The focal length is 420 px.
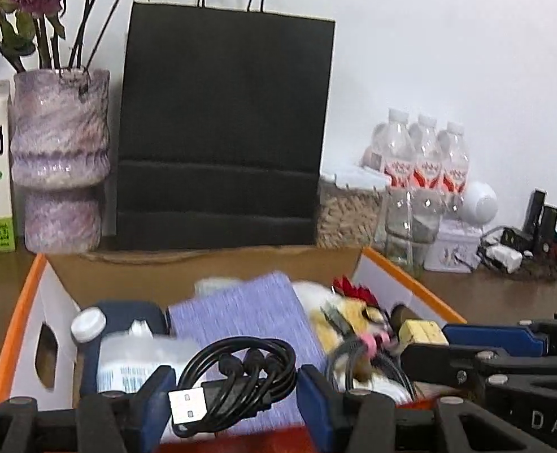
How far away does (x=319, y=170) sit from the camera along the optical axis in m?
0.54

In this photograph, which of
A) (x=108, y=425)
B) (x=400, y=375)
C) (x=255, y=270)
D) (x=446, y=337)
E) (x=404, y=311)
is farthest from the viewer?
(x=255, y=270)

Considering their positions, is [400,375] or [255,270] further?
[255,270]

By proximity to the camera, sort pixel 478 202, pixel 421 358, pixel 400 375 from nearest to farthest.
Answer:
pixel 421 358 < pixel 400 375 < pixel 478 202

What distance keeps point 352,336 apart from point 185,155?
1.020 ft

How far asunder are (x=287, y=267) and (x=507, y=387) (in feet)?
1.05

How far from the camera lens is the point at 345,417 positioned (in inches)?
3.89

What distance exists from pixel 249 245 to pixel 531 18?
0.73 metres

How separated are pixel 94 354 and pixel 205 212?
27.6 cm

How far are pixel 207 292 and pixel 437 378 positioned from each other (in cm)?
23.1

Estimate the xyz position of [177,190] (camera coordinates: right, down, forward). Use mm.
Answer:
(-124, -45, 512)

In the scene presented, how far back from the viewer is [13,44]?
39.2cm

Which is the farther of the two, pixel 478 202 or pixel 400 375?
pixel 478 202

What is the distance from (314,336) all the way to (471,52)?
63.9cm

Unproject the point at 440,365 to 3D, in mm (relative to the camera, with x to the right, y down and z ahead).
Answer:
(71, 58, 166)

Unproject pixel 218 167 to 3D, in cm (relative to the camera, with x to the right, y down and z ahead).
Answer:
(-7.3, -7.4, 51.9)

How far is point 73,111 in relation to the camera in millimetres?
441

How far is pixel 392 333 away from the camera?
0.31 metres

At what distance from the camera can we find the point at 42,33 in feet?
1.29

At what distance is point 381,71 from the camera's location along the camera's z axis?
0.64 metres

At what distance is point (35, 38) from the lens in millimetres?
411

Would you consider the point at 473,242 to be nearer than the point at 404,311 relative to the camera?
No

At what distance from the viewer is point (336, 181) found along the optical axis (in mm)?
556
